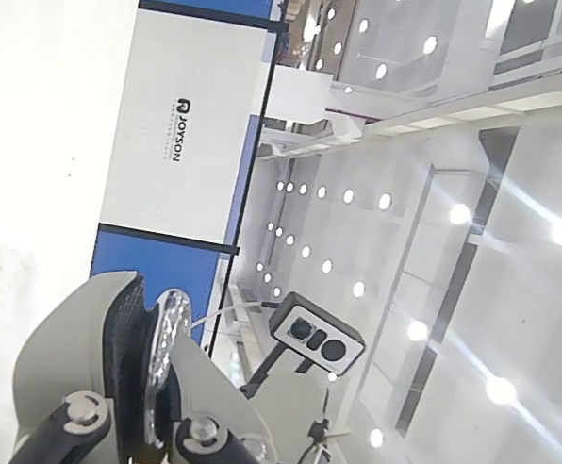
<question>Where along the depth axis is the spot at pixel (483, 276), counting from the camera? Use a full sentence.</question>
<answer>In this image, the depth of the spot at pixel (483, 276) is roughly 4.929 meters.</answer>
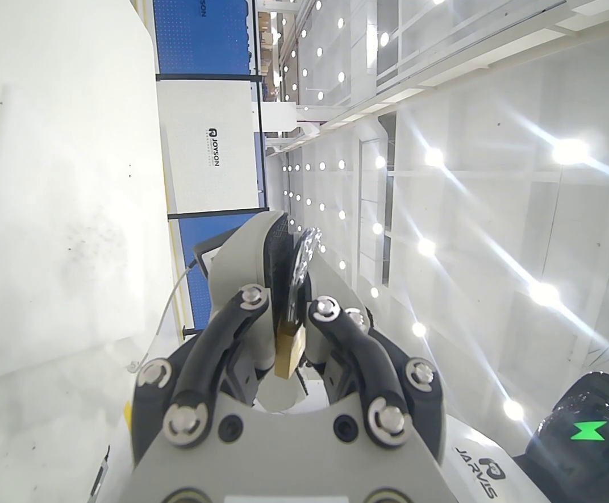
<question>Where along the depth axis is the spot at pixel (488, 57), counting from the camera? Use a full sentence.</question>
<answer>In this image, the depth of the spot at pixel (488, 57) is roughly 2.889 meters.</answer>
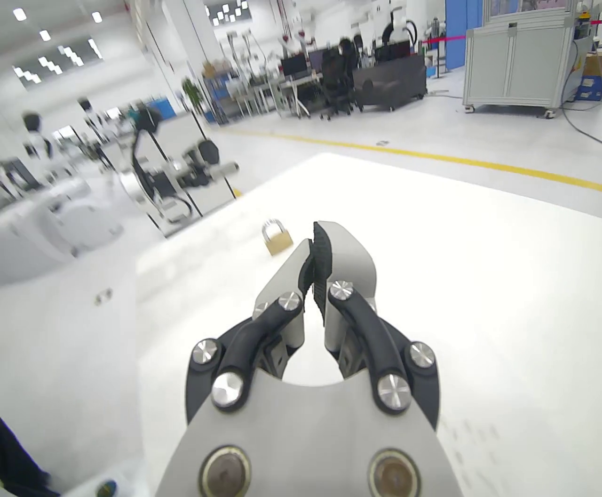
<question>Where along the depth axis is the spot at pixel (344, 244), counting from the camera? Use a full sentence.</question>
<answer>In this image, the depth of the spot at pixel (344, 244) is roughly 0.108 meters.</answer>
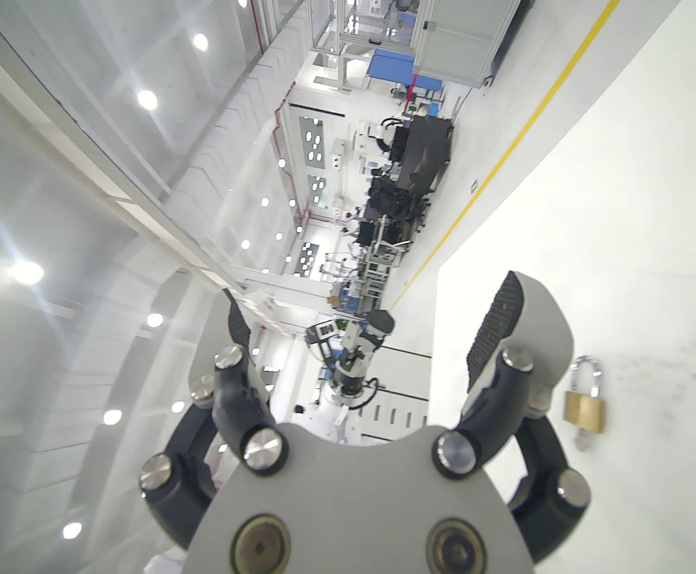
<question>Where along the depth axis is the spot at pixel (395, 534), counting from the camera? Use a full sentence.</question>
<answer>In this image, the depth of the spot at pixel (395, 534) is roughly 0.045 meters.</answer>
